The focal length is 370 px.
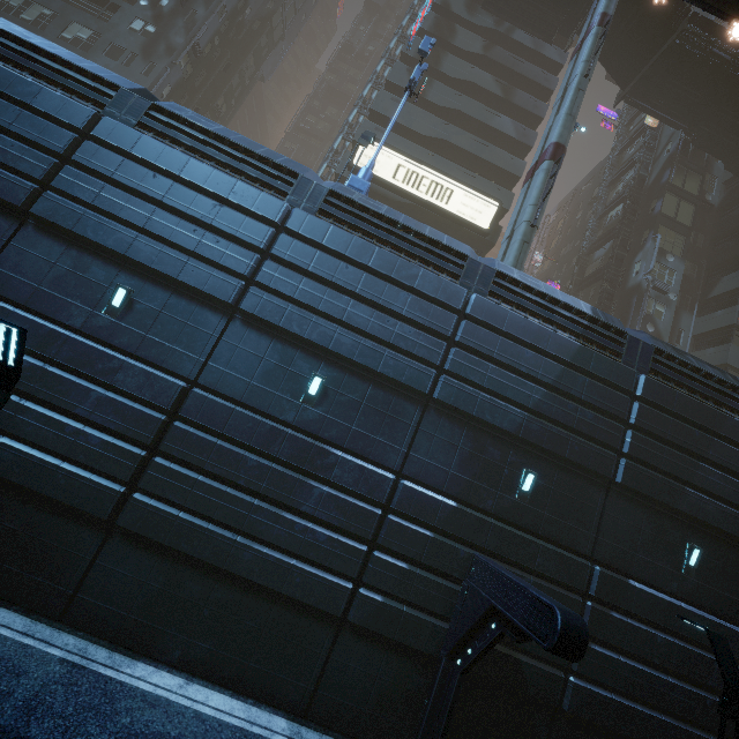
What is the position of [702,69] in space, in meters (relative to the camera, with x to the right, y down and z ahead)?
(22.20, -19.97, 24.62)

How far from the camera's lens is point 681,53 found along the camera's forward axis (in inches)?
957

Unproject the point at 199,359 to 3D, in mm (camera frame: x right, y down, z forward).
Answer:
(-4559, -263, 9891)

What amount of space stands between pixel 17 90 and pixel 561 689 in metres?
21.9

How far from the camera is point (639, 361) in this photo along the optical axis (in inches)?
482

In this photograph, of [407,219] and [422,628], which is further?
[407,219]

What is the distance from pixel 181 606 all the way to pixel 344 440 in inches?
213

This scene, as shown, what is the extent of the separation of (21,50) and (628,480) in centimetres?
2225

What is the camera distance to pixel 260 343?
10.2 m

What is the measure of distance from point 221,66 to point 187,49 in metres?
7.56

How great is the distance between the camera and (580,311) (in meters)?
12.3

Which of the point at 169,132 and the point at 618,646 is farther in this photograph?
the point at 169,132

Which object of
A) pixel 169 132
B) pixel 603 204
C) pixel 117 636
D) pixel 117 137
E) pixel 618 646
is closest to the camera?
pixel 117 636

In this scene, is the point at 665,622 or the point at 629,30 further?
the point at 629,30

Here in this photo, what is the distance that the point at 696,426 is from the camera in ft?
38.4

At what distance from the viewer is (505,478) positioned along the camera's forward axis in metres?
10.5

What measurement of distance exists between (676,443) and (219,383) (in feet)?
44.8

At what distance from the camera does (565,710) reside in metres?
9.37

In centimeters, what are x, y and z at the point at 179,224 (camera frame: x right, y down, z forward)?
(-532, -406, 1034)

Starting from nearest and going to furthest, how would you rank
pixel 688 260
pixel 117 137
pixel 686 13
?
pixel 117 137, pixel 686 13, pixel 688 260

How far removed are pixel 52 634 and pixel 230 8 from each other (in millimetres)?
43307

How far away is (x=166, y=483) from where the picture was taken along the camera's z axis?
354 inches

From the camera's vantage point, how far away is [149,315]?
391 inches
